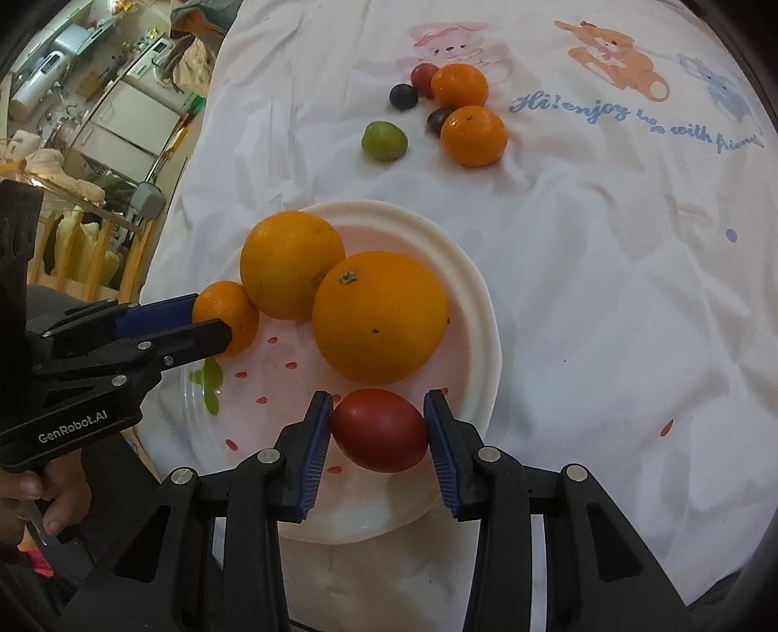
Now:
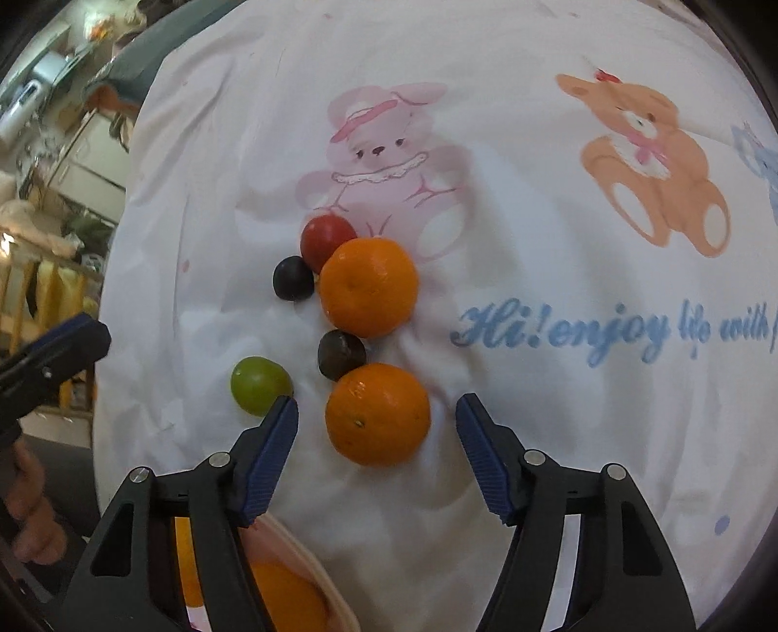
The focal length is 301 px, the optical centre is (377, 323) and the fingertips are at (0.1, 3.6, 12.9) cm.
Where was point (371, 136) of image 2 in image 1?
[443, 43]
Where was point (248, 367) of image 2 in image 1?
[377, 125]
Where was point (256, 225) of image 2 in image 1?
[369, 77]
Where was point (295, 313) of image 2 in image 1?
[404, 114]
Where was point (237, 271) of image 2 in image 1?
[353, 100]
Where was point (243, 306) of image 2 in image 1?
[359, 116]
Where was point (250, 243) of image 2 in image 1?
[365, 85]
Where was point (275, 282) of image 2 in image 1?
[391, 97]
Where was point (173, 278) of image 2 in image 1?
[287, 117]
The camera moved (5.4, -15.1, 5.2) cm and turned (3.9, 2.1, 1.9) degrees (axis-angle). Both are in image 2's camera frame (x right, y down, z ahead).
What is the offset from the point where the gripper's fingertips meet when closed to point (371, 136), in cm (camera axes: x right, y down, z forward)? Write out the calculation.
Match in image 1: (443, 43)
Lens distortion: too large to triangulate
Estimated depth ≈ 16.5 cm
Right of the camera ≈ -0.4 cm
Down from the camera ≈ -11.9 cm
From the fingertips = (right, down, depth) - fingertips = (-0.4, -11.9, 16.5) - (0.1, 3.6, 12.9) = (-0.5, -15.5, 3.6) cm
Between the fingers? no
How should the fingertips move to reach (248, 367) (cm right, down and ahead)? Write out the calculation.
Match in image 1: (377, 125)
Lens distortion: too large to triangulate
Estimated depth ≈ 13.8 cm
Right of the camera ≈ -6.4 cm
Down from the camera ≈ 2.2 cm
From the fingertips = (right, down, depth) - fingertips = (-6.4, 2.2, 13.8) - (0.1, 3.6, 12.9) = (-6.5, -1.4, 0.9) cm
Between the fingers? no
